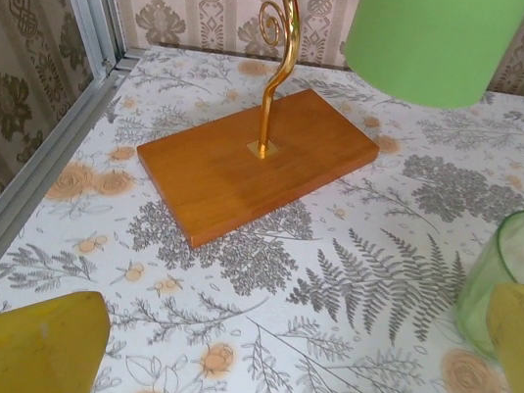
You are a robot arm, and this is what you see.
Prompt: What's the forward offset of the green cup seen at (x=480, y=291) from the fingertips along the tool axis, in cm? Number only.
Response: 12.0

Prompt: Could you work out how far sideways the hand needs to shift to line up with the green cup seen at (x=480, y=291), in cm? Number only. Positive means right.
Response: 12.4

